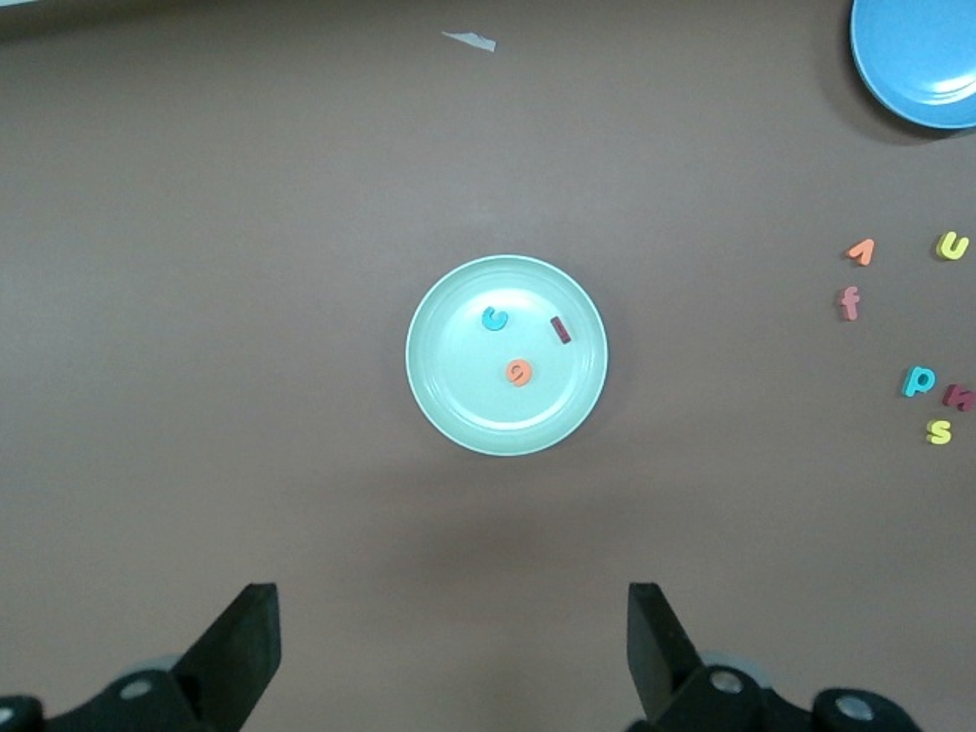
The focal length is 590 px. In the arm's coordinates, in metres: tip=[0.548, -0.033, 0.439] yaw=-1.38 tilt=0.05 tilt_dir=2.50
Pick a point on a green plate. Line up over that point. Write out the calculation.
Green plate: at (482, 324)
Going straight down, the gripper lands at: (499, 381)
Error right in the picture ≈ -0.016 m
Error up in the picture ≈ 0.058 m
Picture right, in the arm's axes = (cos(yaw), sin(yaw)) = (cos(-1.38), sin(-1.38)) = (0.190, -0.982)
Picture up, in the arm's axes = (-sin(yaw), cos(yaw)) = (0.982, 0.190)
Move = error right · picture right + error up · picture up = -0.016 · (0.190, -0.982) + 0.058 · (0.982, 0.190) = (0.054, 0.027) m
New position = tip + move = (0.548, -0.033) + (0.054, 0.027) = (0.602, -0.006) m
Distance to move = √(0.054² + 0.027²) = 0.060 m
Lined up before the move (within 0.02 m)? 0.060 ≥ 0.02, so no
